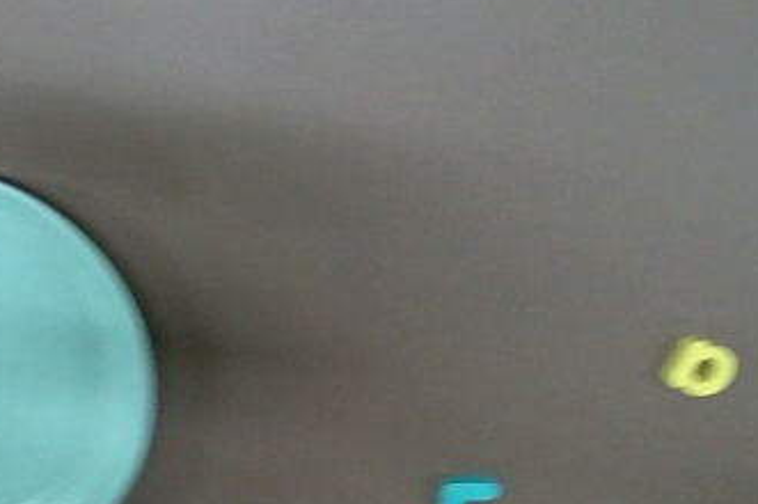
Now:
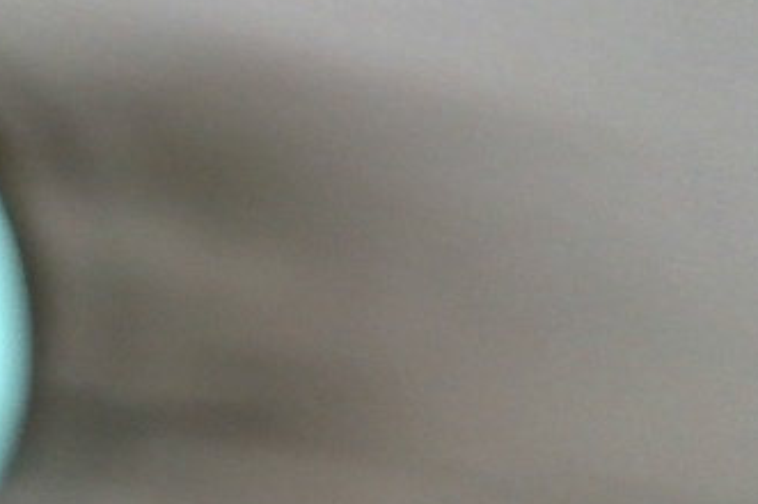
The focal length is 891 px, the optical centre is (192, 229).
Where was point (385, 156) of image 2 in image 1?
[351, 257]
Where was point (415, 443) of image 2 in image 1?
[387, 424]
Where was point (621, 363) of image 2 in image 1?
[504, 365]
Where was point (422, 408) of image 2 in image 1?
[389, 403]
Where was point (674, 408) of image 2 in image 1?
[539, 389]
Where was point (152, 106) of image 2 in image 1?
[215, 240]
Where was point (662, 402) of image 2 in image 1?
[532, 386]
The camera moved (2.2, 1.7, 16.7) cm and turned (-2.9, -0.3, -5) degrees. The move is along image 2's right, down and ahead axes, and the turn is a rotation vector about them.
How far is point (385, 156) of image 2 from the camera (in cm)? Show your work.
Match in image 1: (351, 257)
Lens distortion: small
Corrected for the turn = (351, 257) rotated by (2.9, 0.3, 5) degrees = (355, 226)
Shift in y = 226 - 156 = 70 px
Pixels from centre = 226 - 229 = -3 px
Depth = (focal length * move down - pixels from centre * move ahead) / shift = (891 * 1.7 - (-3) * 16.7) / 70 = (1514.7 - (-50.1)) / 70 = 1564.8 / 70 = 22.4 cm
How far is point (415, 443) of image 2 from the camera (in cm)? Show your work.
Match in image 1: (387, 424)
Lens distortion: small
Corrected for the turn = (387, 424) rotated by (2.9, 0.3, 5) degrees = (374, 394)
Shift in y = 394 - 443 = -49 px
Pixels from centre = 394 - 229 = 165 px
Depth = (focal length * move down - pixels from centre * move ahead) / shift = (891 * 1.7 - 165 * 16.7) / (-49) = (1514.7 - 2755.5) / (-49) = -1240.8 / (-49) = 25.3 cm
